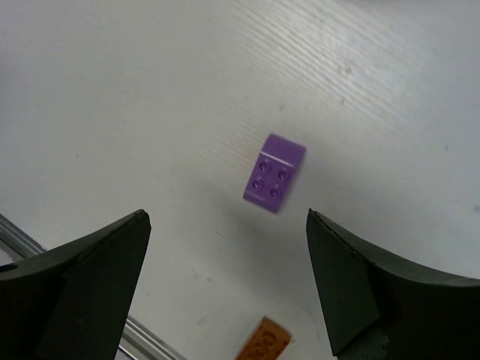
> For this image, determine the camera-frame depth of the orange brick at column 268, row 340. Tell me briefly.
Around 28.3 cm.
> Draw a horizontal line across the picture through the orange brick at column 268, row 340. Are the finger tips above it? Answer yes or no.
Yes.
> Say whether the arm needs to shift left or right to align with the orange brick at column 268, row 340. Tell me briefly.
Right, no doubt.
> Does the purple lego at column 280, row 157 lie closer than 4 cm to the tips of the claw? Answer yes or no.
no
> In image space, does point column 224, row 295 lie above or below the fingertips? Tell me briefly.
In the image, point column 224, row 295 is below the fingertips.
